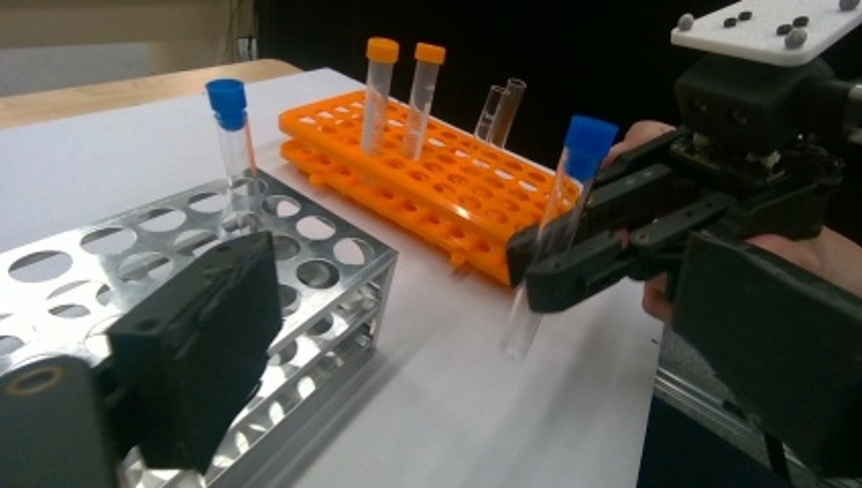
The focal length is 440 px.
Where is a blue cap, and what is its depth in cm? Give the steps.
Position in the image: (226, 90)
Edges: (225, 80), (225, 129)
Apparent span = 129 - 80 = 49 px
Real span ~ 2.1 cm
Depth = focal length * real span / apparent span = 440 * 2.1 / 49 = 18.9 cm
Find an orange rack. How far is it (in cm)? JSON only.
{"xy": [462, 196], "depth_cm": 32.6}
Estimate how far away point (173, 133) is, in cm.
39.2
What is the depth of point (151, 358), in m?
0.06
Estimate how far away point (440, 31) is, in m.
1.18
